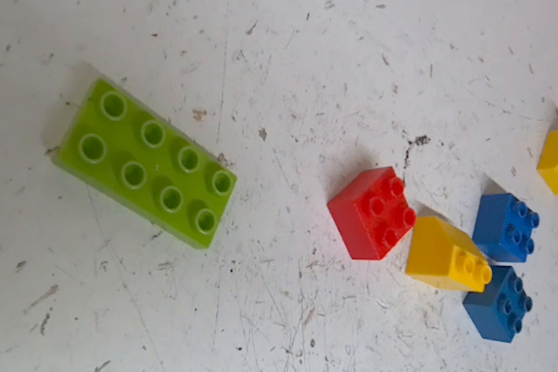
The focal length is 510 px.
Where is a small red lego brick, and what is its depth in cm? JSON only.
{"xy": [372, 214], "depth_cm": 23.4}
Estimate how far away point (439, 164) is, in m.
0.294
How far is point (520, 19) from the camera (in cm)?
33.9
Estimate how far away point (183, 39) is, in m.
0.202
